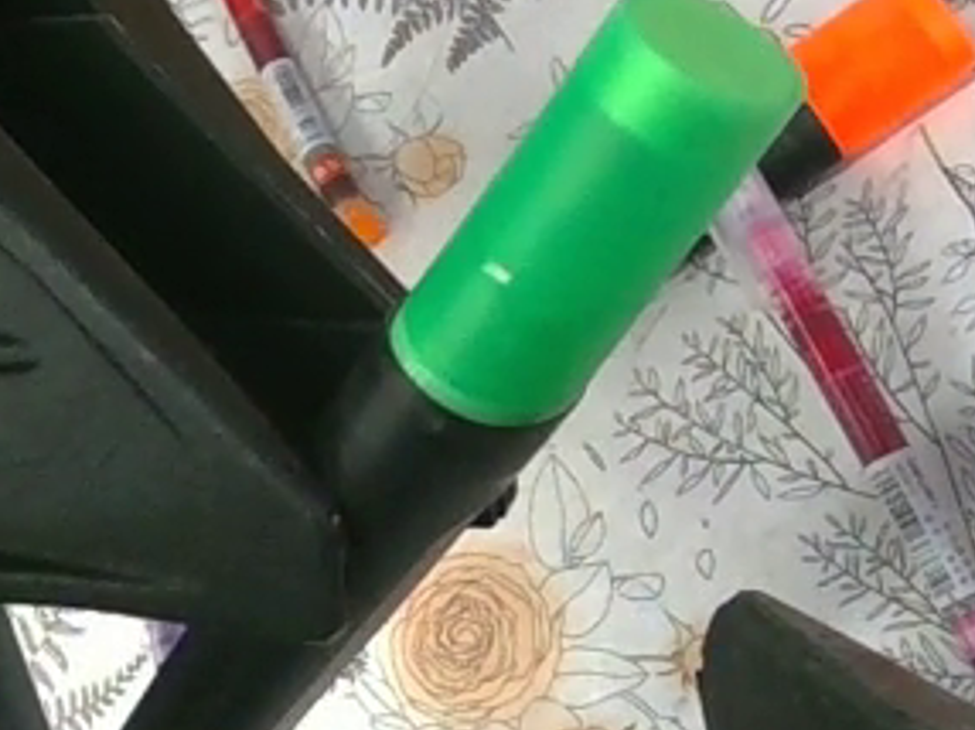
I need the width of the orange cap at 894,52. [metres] Close to 0.03 m.
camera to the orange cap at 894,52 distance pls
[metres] 0.30 m or so.
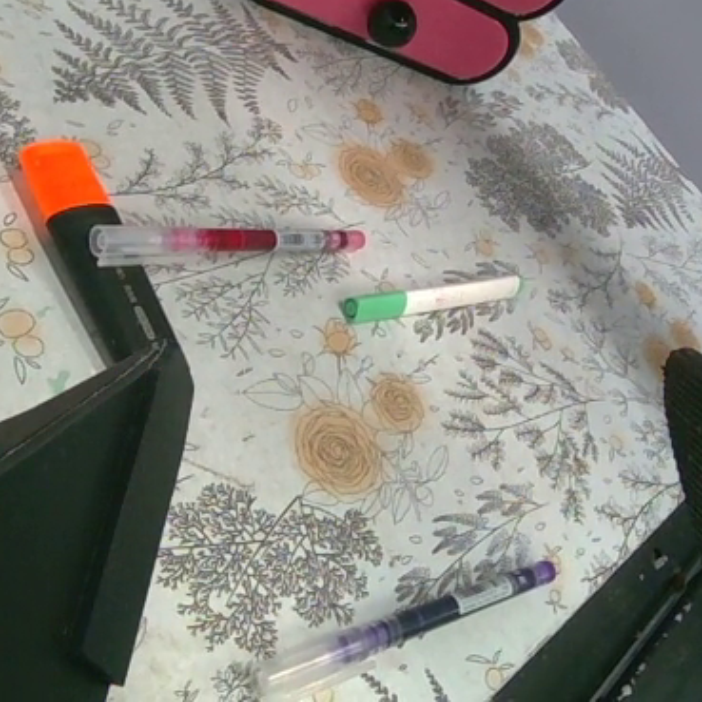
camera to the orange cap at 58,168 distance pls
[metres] 0.31 m or so.
